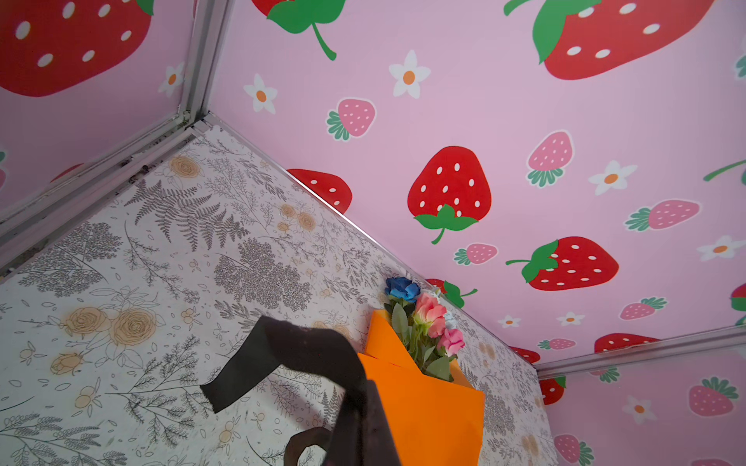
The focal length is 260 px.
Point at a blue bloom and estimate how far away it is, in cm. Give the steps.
Pixel: (402, 288)
Edges: (386, 282), (419, 294)
Size in pixels = √((419 − 386)² + (294 − 282)²) = 35 px
Physical size ≈ 7.4 cm
Depth = focal length × physical size / size in pixels = 260 × 7.4 / 35 = 55.0 cm
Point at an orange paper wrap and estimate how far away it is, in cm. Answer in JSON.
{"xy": [433, 410], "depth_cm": 45.3}
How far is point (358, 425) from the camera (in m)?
0.07
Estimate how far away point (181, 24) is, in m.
0.38
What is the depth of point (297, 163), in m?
0.56
